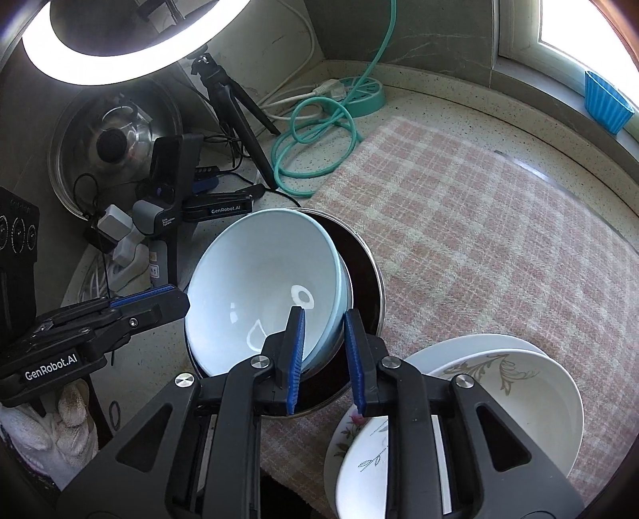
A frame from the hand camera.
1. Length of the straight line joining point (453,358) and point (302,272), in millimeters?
121 mm.
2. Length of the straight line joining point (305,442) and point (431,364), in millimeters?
126 mm.
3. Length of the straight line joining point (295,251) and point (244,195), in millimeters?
161 mm.
